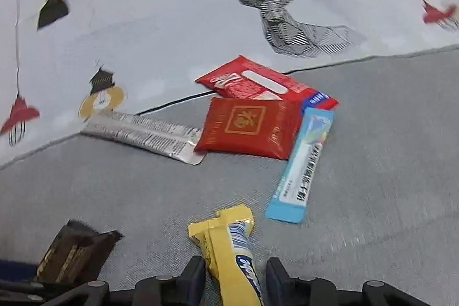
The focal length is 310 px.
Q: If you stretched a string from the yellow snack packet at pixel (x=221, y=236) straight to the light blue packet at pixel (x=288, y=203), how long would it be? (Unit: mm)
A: 62mm
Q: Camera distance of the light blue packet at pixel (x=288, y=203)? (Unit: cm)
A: It's roughly 19.3cm from the lens.
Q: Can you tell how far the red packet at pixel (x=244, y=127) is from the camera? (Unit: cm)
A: I'd estimate 23.6cm.
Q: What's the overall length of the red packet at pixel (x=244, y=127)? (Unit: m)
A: That's around 0.076m.
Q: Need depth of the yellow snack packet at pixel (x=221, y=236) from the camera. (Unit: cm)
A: Maybe 14.7cm.
